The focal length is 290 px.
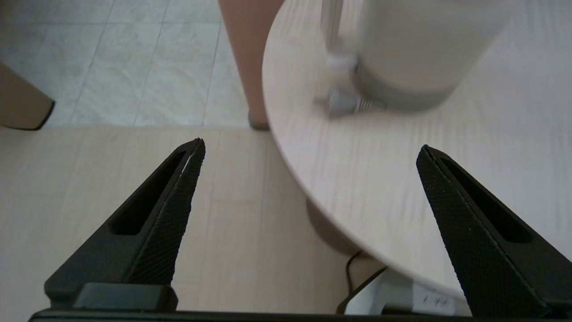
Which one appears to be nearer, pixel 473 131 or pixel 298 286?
pixel 473 131

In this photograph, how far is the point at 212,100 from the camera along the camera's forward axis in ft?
4.273

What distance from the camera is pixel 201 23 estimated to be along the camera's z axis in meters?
1.492

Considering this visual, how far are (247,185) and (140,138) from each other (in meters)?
0.523

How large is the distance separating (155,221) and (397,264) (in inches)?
11.13

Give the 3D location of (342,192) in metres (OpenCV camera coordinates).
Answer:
(0.064, 0.032, 0.337)

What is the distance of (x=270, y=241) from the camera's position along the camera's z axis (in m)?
1.074

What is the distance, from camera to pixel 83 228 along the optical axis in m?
1.123

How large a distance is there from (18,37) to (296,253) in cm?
180.8

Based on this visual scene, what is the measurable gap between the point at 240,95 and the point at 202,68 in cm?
24.9

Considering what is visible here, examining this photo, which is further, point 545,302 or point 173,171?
point 173,171

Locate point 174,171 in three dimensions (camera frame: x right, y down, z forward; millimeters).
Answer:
(-43, 2, 110)

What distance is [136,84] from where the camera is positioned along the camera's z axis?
135.7 cm

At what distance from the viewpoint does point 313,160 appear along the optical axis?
35.2 cm

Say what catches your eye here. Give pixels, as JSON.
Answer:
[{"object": "grey bottom band", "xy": [411, 101]}]

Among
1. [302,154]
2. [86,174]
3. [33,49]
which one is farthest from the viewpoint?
[33,49]

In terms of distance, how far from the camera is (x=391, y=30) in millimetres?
289

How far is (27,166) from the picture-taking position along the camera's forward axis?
4.033 ft
